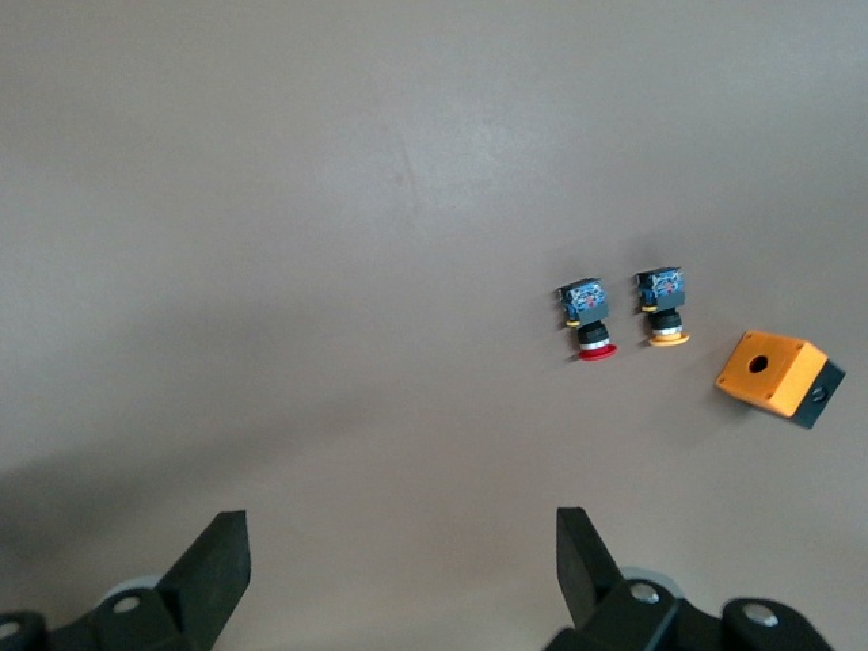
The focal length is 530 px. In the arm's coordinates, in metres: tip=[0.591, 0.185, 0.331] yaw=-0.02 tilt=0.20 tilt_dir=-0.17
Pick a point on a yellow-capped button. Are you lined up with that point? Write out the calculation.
Yellow-capped button: pixel (665, 313)
Going straight down, the gripper lands at: (352, 342)
Gap right in the image ~ 0.315 m
Gap up in the image ~ 0.015 m
Image right, in the arm's axes = (cos(yaw), sin(yaw)) = (cos(-0.02), sin(-0.02)) = (1.000, -0.020)
Image up, in the arm's axes = (-sin(yaw), cos(yaw)) = (0.020, 1.000)
Move = gap right * image right + gap up * image up = 0.315 * (1.000, -0.020) + 0.015 * (0.020, 1.000) = (0.315, 0.009) m
Target = tip + move = (0.591, 0.185) + (0.315, 0.009) = (0.906, 0.194) m
Length of the move = sqrt(0.315**2 + 0.009**2) = 0.315 m
Lined up (within 0.02 m)? 0.315 >= 0.02, so no
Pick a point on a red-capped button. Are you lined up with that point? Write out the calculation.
Red-capped button: pixel (593, 326)
Going straight down, the gripper lands at: (352, 342)
Gap right in the image ~ 0.233 m
Gap up in the image ~ 0.007 m
Image right, in the arm's axes = (cos(yaw), sin(yaw)) = (cos(-0.02), sin(-0.02)) = (1.000, -0.020)
Image up, in the arm's axes = (-sin(yaw), cos(yaw)) = (0.020, 1.000)
Move = gap right * image right + gap up * image up = 0.233 * (1.000, -0.020) + 0.007 * (0.020, 1.000) = (0.233, 0.002) m
Target = tip + move = (0.591, 0.185) + (0.233, 0.002) = (0.824, 0.187) m
Length of the move = sqrt(0.233**2 + 0.002**2) = 0.233 m
Lined up (within 0.02 m)? 0.233 >= 0.02, so no
